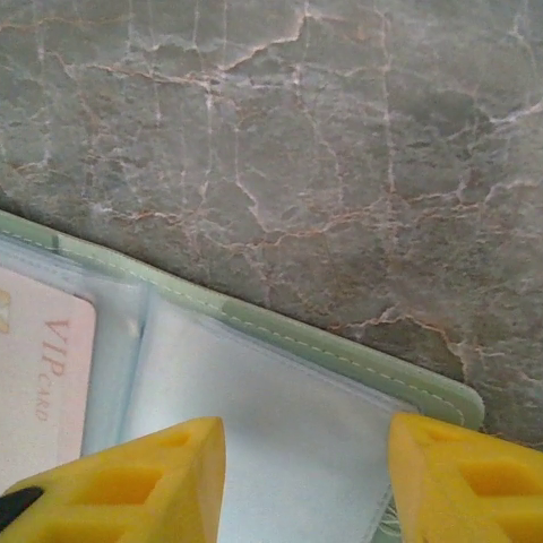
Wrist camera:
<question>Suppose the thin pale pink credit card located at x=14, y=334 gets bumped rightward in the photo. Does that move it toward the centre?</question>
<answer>yes</answer>
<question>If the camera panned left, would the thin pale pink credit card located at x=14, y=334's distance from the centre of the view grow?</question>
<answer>no</answer>
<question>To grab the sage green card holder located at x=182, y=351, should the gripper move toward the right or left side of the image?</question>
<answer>left</answer>
